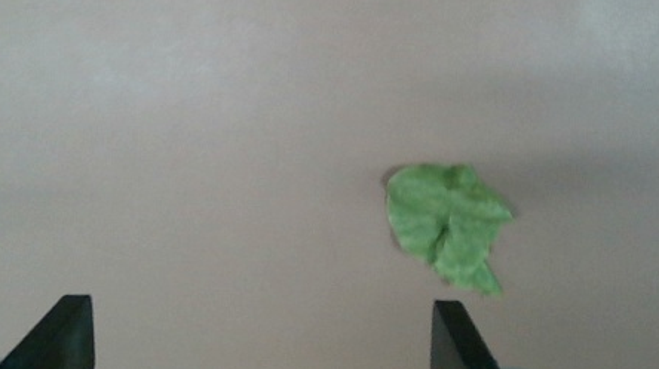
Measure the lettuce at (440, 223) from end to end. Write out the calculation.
Physical span ≈ 10.1 cm
Edges: (388, 215), (497, 233)
Apparent span = sqrt((497 - 388)^2 + (233 - 215)^2) = 110 px
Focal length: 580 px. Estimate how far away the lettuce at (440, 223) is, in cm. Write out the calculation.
Depth = focal length * physical span / apparent span = 580 * 10.1 / 110 = 53.3 cm
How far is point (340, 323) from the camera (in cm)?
54.8
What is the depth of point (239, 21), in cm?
53.5
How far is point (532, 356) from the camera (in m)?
0.539
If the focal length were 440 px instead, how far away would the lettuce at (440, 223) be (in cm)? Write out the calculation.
Depth = focal length * physical span / apparent span = 440 * 10.1 / 110 = 40.4 cm
